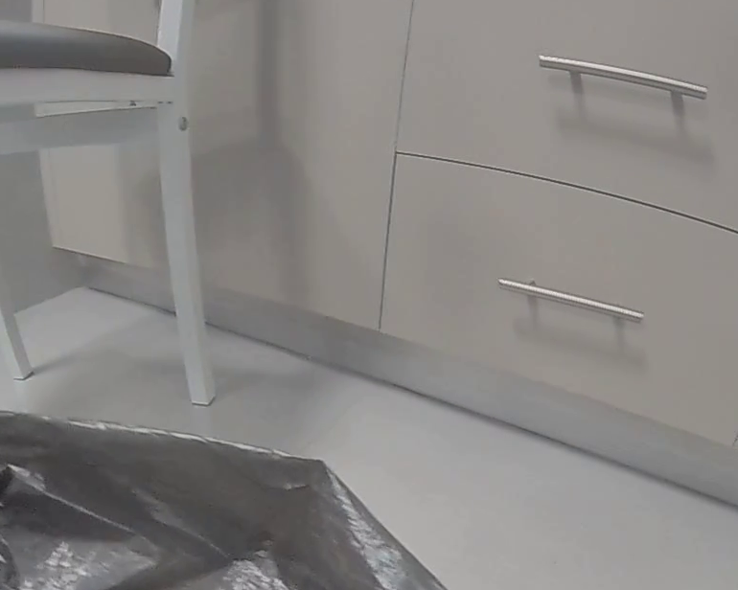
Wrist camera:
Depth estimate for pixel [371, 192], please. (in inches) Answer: 23.6
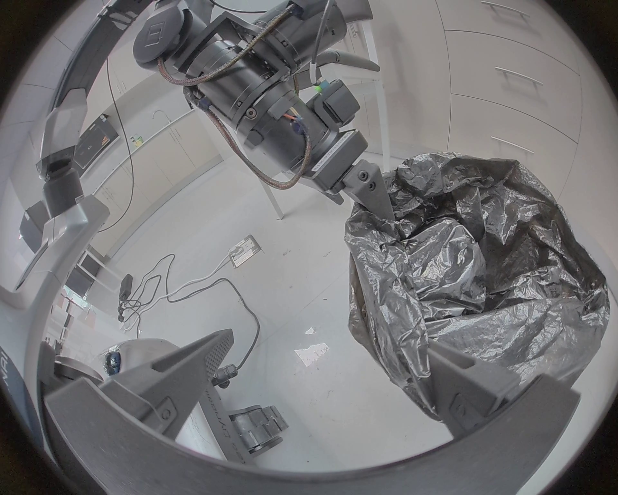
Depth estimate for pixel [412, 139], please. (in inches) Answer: 21.5
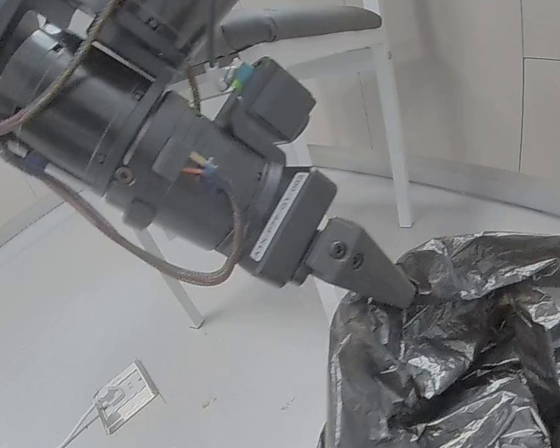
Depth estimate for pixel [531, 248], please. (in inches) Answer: 5.9
